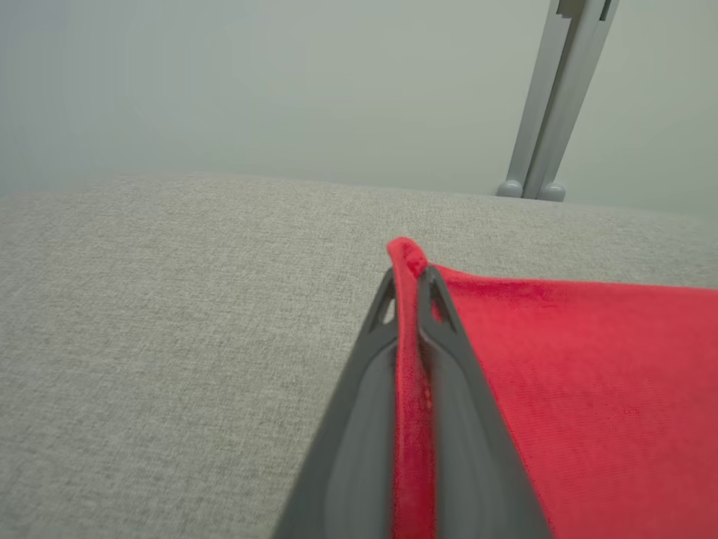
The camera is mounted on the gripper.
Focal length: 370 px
Input: From the camera, how far is pixel 95,430, in millimetres?
Output: Around 146 mm.
Input: Estimate the distance between the camera and pixel 349,241. I need it in millimetres.
Output: It's roughly 226 mm from the lens.
Input: Need the camera-distance difference: pixel 205,87 minus pixel 55,480. I need it in millimetres.
Output: About 380 mm.
